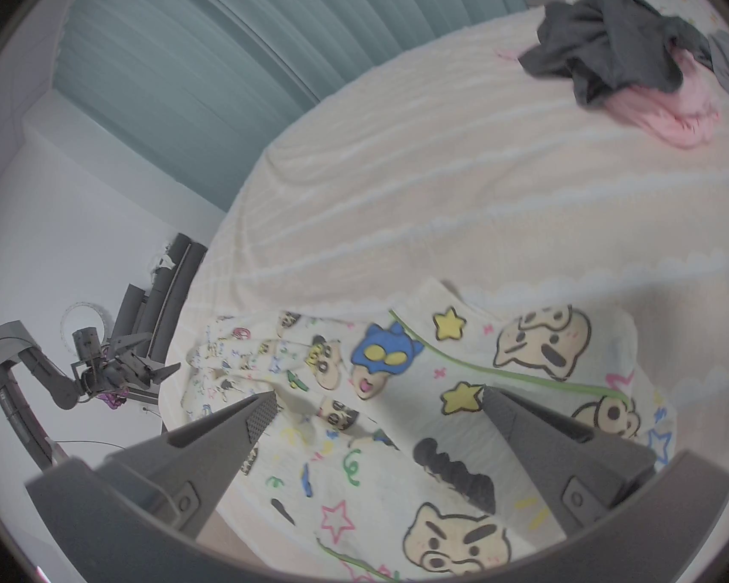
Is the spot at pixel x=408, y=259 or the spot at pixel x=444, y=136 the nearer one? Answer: The spot at pixel x=408, y=259.
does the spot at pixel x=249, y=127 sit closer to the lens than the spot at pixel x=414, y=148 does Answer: No.
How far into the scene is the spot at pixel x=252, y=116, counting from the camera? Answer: Roughly 118.2 cm.
